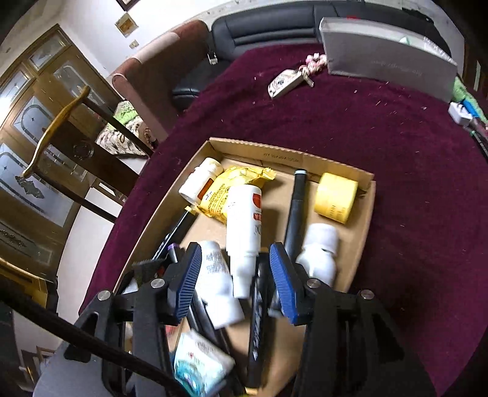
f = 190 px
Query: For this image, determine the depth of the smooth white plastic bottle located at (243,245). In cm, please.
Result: Roughly 15.5 centimeters from the viewpoint.
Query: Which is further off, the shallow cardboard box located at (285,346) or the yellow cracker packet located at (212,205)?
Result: The yellow cracker packet is the more distant one.
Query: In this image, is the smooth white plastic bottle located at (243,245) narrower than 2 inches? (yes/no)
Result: yes
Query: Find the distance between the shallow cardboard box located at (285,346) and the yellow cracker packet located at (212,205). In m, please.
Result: It comes to 0.156 meters.
